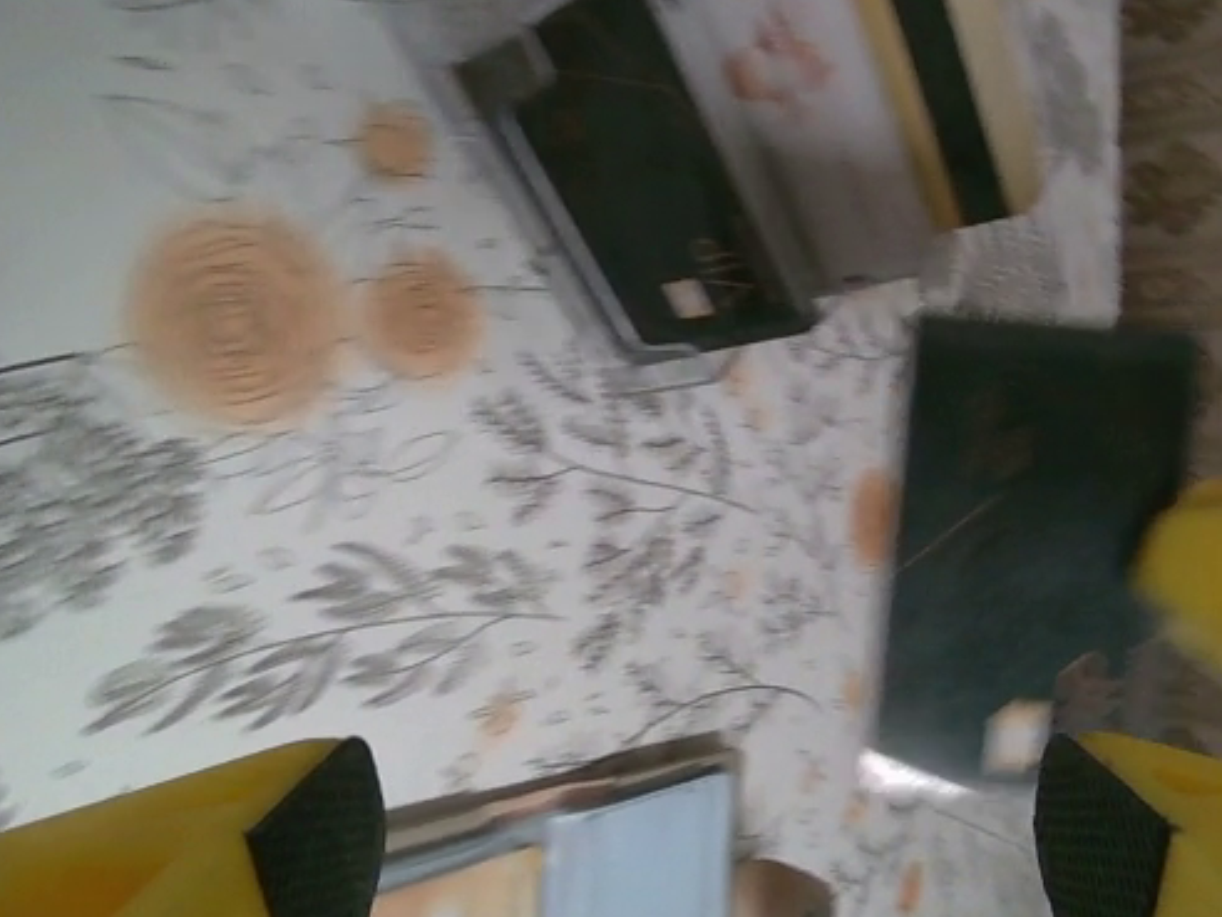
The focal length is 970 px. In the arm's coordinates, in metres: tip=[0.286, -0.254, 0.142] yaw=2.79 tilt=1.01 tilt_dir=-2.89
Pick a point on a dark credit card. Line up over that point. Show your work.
Dark credit card: pixel (1024, 530)
Spot straight below the gripper: (139, 646)
Offset right in the picture ≈ 0.093 m
Offset up in the picture ≈ 0.019 m
Picture right, in the arm's axes = (cos(yaw), sin(yaw)) = (cos(2.79), sin(2.79)) = (-0.939, 0.344)
Picture up, in the arm's axes = (-sin(yaw), cos(yaw)) = (-0.344, -0.939)
Move = offset right × picture right + offset up × picture up = 0.093 × (-0.939, 0.344) + 0.019 × (-0.344, -0.939) = (-0.094, 0.014) m
New position = tip + move = (0.286, -0.254) + (-0.094, 0.014) = (0.192, -0.240) m
Distance to move = √((-0.094)² + 0.014²) = 0.095 m
Lined up before moving (within 0.02 m)? 0.095 ≥ 0.02, so no
